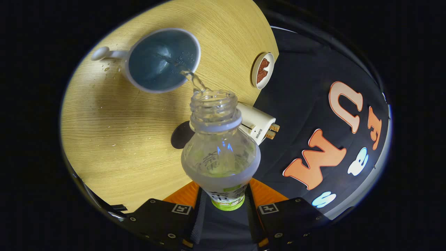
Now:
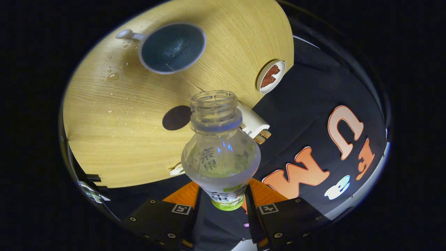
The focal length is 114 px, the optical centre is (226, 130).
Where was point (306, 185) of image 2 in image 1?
[327, 168]
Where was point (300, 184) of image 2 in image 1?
[321, 167]
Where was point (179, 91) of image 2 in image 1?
[181, 107]
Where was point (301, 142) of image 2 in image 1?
[310, 127]
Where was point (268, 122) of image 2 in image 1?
[273, 115]
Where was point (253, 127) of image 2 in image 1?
[262, 124]
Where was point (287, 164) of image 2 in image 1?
[302, 151]
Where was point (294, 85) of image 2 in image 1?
[286, 73]
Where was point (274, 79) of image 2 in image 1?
[266, 72]
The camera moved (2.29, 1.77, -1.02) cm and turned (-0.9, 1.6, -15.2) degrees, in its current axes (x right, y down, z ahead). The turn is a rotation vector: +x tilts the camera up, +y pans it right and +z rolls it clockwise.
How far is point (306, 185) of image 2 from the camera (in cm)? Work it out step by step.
Same point in image 1: (327, 168)
Lens distortion: too large to triangulate
Depth ≈ 46.4 cm
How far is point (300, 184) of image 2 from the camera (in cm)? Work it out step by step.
Same point in image 1: (321, 167)
Lens distortion: too large to triangulate
Depth ≈ 48.5 cm
